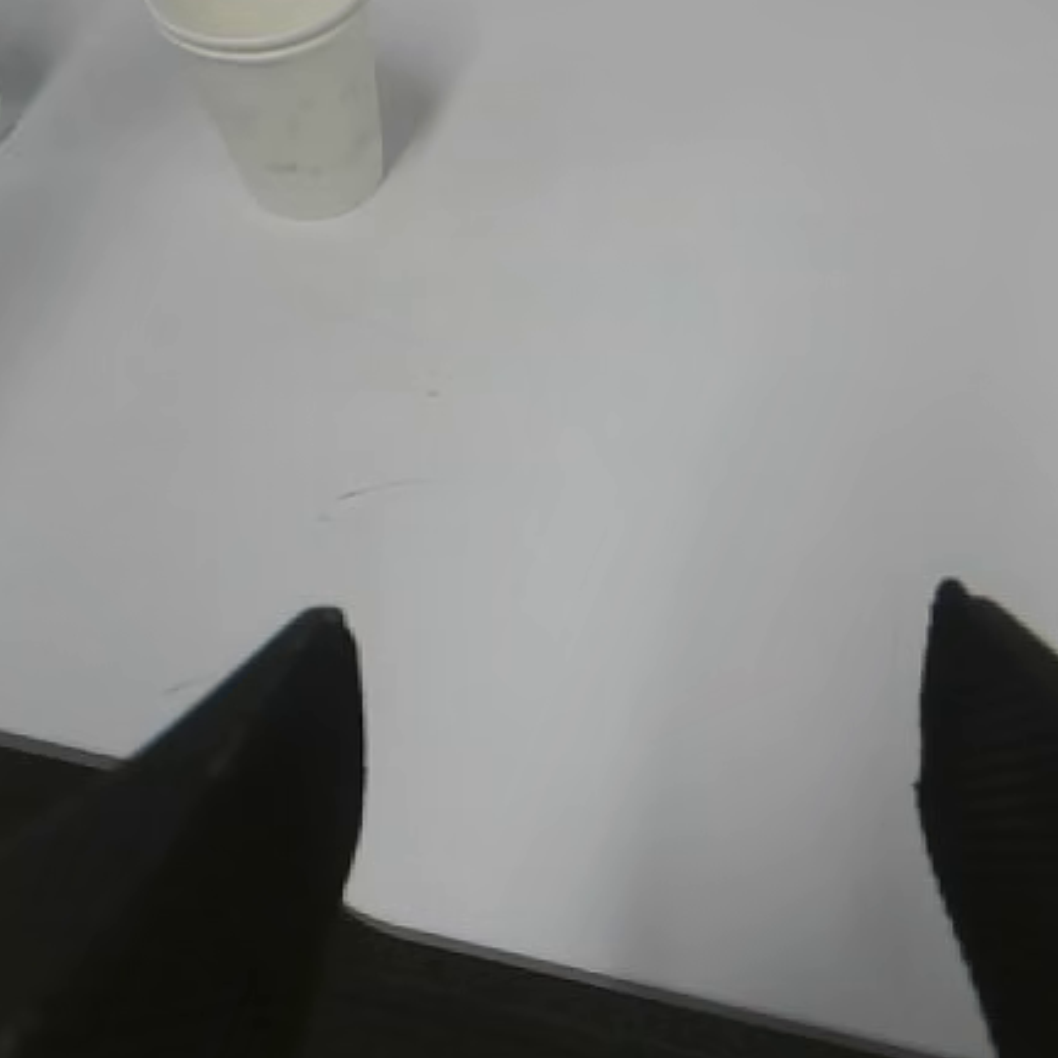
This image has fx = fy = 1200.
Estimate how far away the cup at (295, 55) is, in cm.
41.9
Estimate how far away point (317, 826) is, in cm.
10.3
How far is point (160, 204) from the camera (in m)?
0.471
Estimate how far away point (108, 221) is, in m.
0.465
